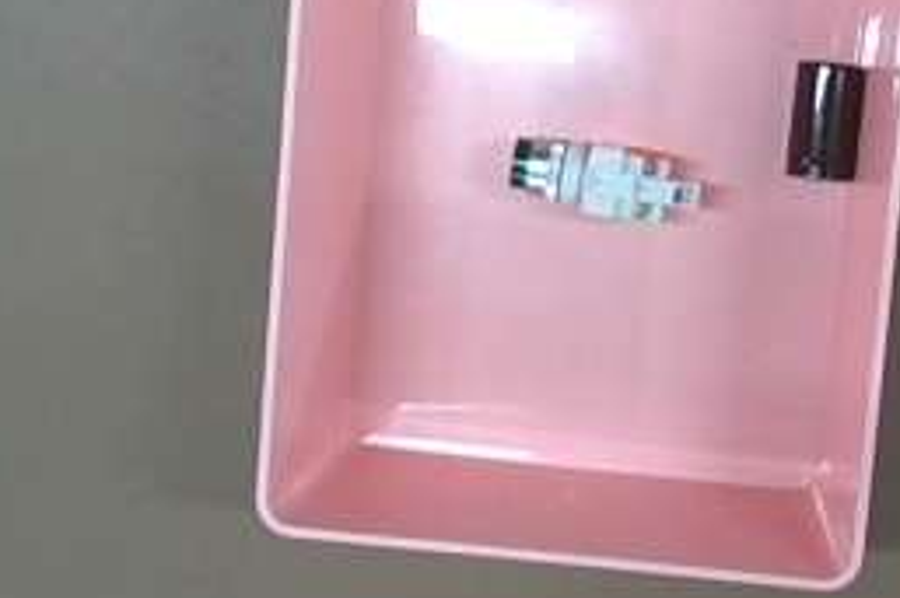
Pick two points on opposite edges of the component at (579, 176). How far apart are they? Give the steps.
Physical size ≈ 8.5 cm
Endpoints: (513, 166), (700, 197)
Size in pixels = √((700 − 513)² + (197 − 166)²) = 190 px
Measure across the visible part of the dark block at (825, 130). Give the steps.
Physical size ≈ 5.2 cm
Endpoints: (820, 181), (833, 62)
Size in pixels = √((833 − 820)² + (181 − 62)²) = 120 px
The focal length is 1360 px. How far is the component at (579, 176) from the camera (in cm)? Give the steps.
Depth = focal length × physical size / size in pixels = 1360 × 8.5 / 190 = 60.8 cm
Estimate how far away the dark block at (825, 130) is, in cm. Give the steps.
Depth = focal length × physical size / size in pixels = 1360 × 5.2 / 120 = 58.9 cm
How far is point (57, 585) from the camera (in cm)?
64.8
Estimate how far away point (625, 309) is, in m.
0.629
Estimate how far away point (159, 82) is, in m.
0.626
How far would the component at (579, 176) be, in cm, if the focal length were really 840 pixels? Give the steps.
Depth = focal length × physical size / size in pixels = 840 × 8.5 / 190 = 37.6 cm
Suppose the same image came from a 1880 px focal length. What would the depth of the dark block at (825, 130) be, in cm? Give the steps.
Depth = focal length × physical size / size in pixels = 1880 × 5.2 / 120 = 81.5 cm
